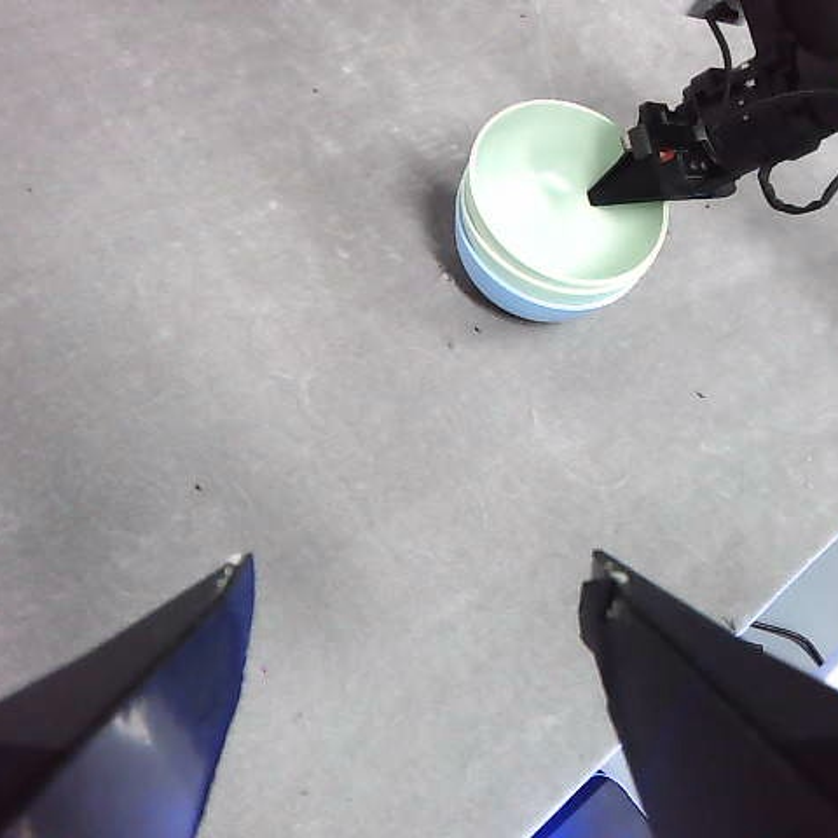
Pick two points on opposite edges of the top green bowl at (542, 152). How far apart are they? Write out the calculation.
Real size ≈ 14.3 cm
Edges: (479, 134), (657, 253)
Size in pixels = √((657 − 479)² + (253 − 134)²) = 214 px
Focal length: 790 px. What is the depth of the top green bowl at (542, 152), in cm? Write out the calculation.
Depth = focal length × real size ÷ size in pixels = 790 × 14.3 ÷ 214 = 52.8 cm
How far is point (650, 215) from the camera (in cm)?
53.6
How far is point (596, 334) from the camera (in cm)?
58.0
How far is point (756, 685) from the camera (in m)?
0.087
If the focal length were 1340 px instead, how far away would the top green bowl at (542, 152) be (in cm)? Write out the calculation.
Depth = focal length × real size ÷ size in pixels = 1340 × 14.3 ÷ 214 = 89.5 cm
